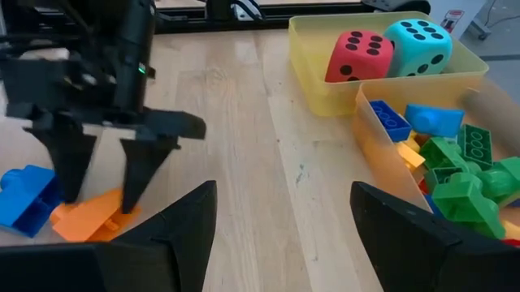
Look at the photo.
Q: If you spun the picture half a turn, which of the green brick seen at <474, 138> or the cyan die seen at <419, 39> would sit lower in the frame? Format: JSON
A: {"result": "the cyan die"}
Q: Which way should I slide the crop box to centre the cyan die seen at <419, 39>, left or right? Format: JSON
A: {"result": "right"}
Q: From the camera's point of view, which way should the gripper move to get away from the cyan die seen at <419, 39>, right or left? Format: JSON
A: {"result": "left"}
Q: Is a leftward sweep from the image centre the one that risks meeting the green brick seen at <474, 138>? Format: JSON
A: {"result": "no"}
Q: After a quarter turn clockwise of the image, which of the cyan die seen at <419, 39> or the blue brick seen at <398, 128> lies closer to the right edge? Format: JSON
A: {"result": "the cyan die"}
